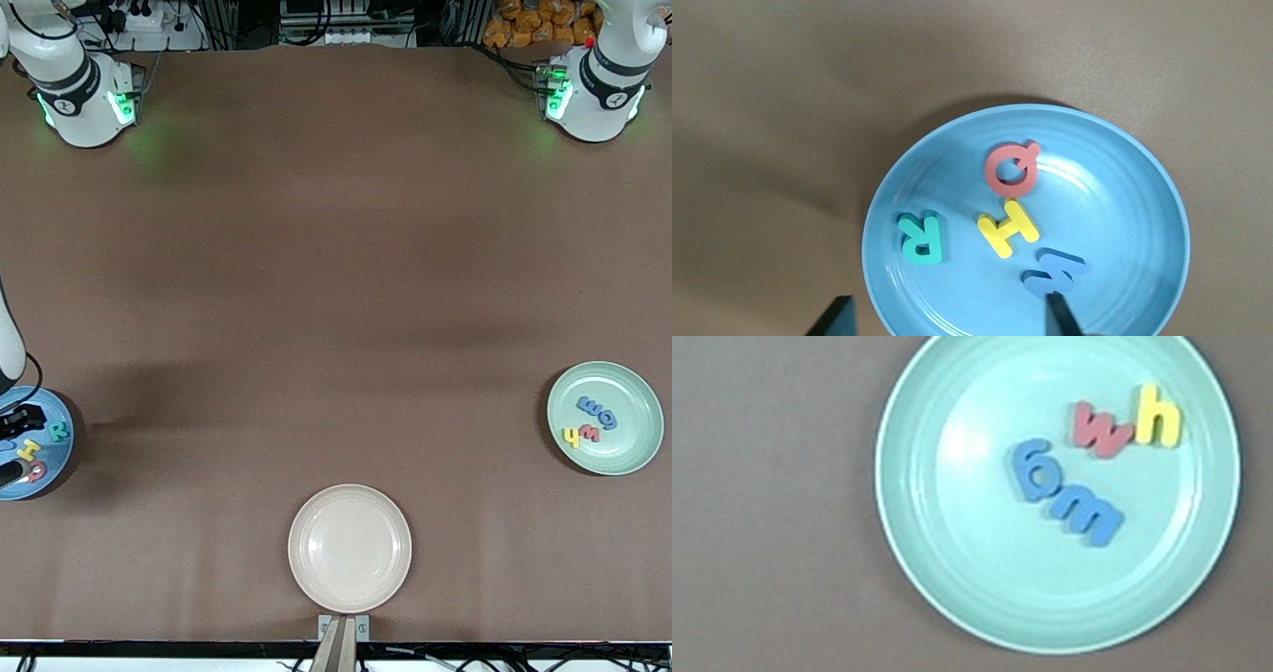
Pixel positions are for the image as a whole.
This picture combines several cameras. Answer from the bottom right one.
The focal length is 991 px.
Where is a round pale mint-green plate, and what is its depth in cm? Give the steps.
Pixel: (953, 535)
Edge pixels: (876, 493), (1239, 448)
Span in the image = √((1239 − 876)² + (493 − 448)²) = 366 px
True span ≈ 20.2 cm
Depth = focal length × true span ÷ span in the image = 991 × 20.2 ÷ 366 = 54.7 cm
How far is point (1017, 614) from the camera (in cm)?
56.8
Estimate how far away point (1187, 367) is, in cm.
53.7
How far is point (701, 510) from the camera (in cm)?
57.5
